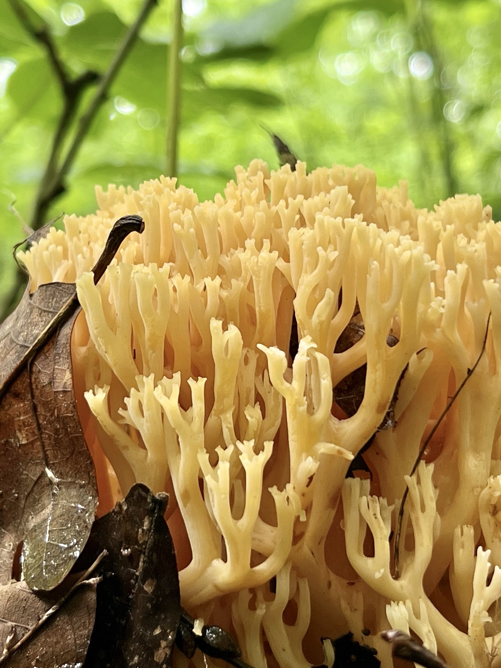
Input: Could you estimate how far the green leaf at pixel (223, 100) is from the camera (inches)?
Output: roughly 24.0in
